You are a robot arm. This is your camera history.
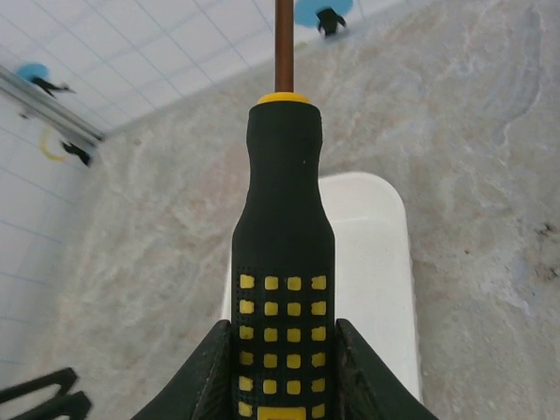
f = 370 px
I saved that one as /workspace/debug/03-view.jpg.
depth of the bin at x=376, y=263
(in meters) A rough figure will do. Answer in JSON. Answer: {"answer_m": 0.34}
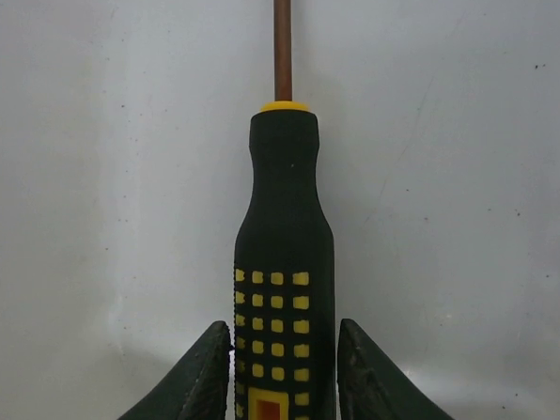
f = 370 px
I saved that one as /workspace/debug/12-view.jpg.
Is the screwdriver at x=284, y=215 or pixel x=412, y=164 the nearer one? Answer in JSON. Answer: {"answer": "screwdriver at x=284, y=215"}
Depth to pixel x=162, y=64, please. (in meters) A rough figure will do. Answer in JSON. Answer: {"answer_m": 0.12}
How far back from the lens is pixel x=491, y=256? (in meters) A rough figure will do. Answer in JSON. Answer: {"answer_m": 0.10}
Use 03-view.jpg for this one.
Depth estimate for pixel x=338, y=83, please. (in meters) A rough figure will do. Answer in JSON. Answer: {"answer_m": 0.47}
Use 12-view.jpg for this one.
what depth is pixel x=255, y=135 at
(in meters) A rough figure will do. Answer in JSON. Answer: {"answer_m": 0.09}
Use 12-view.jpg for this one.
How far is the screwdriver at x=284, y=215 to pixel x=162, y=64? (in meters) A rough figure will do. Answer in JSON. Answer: {"answer_m": 0.07}
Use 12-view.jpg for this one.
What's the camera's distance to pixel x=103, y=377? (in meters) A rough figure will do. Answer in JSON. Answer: {"answer_m": 0.13}
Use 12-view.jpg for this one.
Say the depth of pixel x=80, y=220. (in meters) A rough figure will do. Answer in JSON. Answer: {"answer_m": 0.13}
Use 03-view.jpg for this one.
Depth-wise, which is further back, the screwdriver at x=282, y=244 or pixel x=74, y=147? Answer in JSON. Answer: {"answer": "pixel x=74, y=147"}
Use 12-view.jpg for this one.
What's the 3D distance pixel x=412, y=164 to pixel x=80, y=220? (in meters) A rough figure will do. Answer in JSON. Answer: {"answer_m": 0.11}
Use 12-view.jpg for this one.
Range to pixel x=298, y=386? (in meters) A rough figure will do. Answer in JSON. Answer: {"answer_m": 0.08}
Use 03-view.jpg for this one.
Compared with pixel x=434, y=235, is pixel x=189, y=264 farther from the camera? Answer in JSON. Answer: {"answer": true}
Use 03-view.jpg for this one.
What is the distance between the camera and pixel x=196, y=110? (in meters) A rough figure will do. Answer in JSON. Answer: {"answer_m": 0.62}
